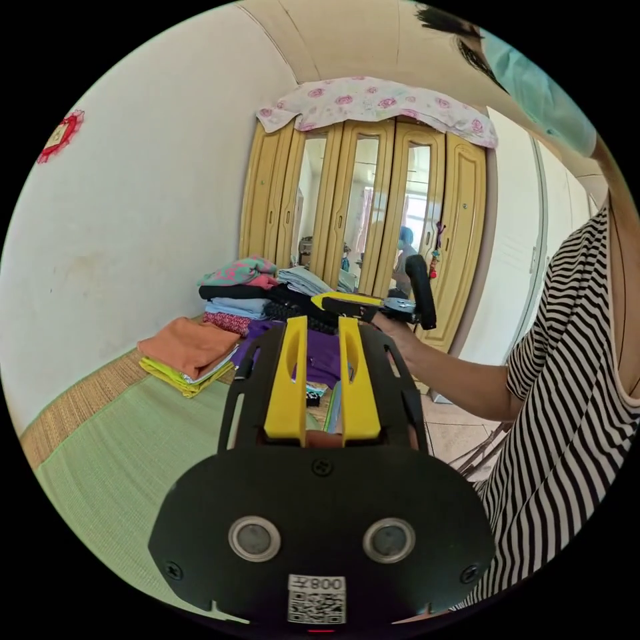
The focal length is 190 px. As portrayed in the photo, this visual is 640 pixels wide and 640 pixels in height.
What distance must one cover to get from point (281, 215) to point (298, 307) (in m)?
0.675

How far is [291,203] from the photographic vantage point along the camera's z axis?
102.3cm

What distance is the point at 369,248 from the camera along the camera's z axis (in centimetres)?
105.5

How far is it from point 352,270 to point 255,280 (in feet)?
1.995

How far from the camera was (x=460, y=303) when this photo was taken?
3.370 feet

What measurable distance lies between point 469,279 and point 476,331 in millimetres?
345

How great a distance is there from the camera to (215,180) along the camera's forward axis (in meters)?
0.814

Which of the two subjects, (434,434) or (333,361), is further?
(434,434)

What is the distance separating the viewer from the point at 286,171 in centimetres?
94.6

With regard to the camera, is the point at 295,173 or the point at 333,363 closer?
the point at 333,363

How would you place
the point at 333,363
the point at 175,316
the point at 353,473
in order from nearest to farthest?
the point at 353,473
the point at 333,363
the point at 175,316

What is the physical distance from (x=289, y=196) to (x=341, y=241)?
44.9cm

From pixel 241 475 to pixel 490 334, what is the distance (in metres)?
1.500

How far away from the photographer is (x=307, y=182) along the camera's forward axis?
98.6 cm

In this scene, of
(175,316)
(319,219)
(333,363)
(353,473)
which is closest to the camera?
(353,473)

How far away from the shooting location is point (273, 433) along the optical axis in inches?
2.43

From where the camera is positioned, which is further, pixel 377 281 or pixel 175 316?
pixel 377 281

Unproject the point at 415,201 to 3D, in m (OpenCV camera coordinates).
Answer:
(0.557, -0.755, 0.906)

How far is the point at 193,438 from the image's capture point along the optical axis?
0.373 meters

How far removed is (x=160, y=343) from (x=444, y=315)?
5.003 ft

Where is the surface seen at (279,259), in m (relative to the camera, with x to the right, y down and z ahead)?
(-0.283, -0.437, 1.162)

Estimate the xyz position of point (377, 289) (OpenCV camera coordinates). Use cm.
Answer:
(34.2, -23.8, 114.6)

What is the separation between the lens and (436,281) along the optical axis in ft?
3.291
